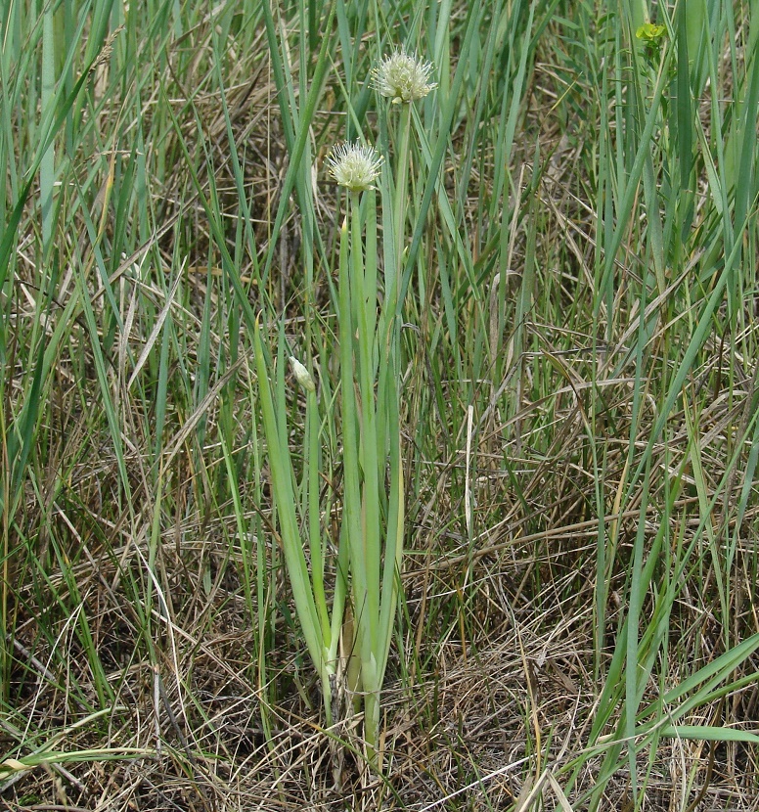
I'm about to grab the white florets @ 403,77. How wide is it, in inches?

1.5 inches

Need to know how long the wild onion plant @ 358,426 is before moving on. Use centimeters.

40.5 centimeters

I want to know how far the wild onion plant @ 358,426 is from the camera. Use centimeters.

85.0 centimeters

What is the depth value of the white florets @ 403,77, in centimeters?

78.8 centimeters

